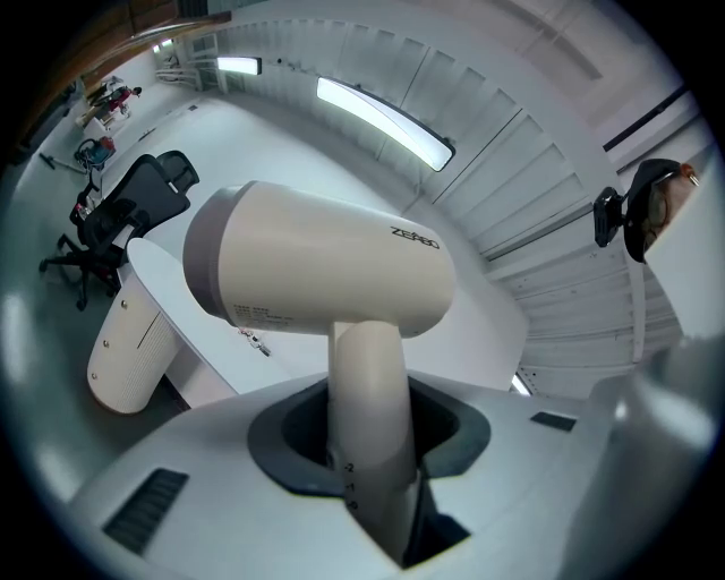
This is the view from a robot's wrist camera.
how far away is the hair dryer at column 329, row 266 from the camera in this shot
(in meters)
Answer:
0.077 m
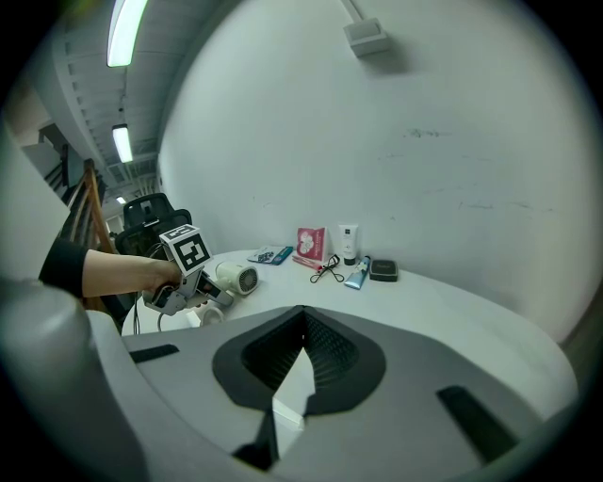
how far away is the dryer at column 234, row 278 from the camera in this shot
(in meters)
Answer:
0.305 m
